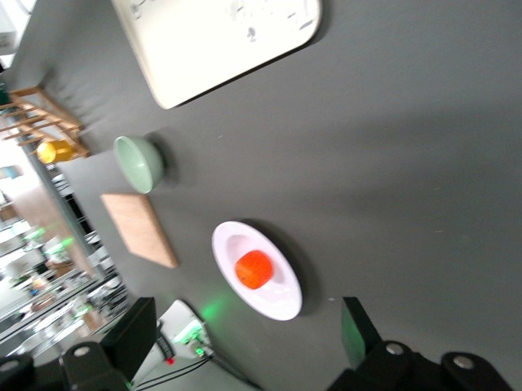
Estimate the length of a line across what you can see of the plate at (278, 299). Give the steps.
Real size ≈ 21.4 cm
Edge pixels: (222, 224), (292, 317)
Size in pixels = sqrt((292 - 222)^2 + (317 - 224)^2) = 116 px
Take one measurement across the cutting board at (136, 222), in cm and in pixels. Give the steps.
Real size ≈ 24.8 cm
Edge pixels: (122, 194), (156, 262)
Size in pixels = sqrt((156 - 122)^2 + (262 - 194)^2) = 76 px
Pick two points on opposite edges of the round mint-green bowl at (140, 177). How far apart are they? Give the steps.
Real size ≈ 11.9 cm
Edge pixels: (127, 136), (154, 187)
Size in pixels = sqrt((154 - 127)^2 + (187 - 136)^2) = 58 px
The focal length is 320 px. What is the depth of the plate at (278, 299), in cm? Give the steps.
Depth = focal length * real size / size in pixels = 320 * 21.4 / 116 = 59.0 cm
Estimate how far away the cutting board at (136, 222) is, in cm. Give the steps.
Depth = focal length * real size / size in pixels = 320 * 24.8 / 76 = 104.4 cm
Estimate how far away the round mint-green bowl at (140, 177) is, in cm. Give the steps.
Depth = focal length * real size / size in pixels = 320 * 11.9 / 58 = 65.7 cm
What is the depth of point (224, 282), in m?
0.779
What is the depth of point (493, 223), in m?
0.307
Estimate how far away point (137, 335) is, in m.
0.129
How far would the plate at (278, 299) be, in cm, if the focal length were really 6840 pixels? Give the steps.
Depth = focal length * real size / size in pixels = 6840 * 21.4 / 116 = 1261.9 cm
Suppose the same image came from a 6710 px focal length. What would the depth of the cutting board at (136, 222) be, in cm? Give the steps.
Depth = focal length * real size / size in pixels = 6710 * 24.8 / 76 = 2189.6 cm
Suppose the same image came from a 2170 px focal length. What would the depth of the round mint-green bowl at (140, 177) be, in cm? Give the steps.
Depth = focal length * real size / size in pixels = 2170 * 11.9 / 58 = 445.2 cm
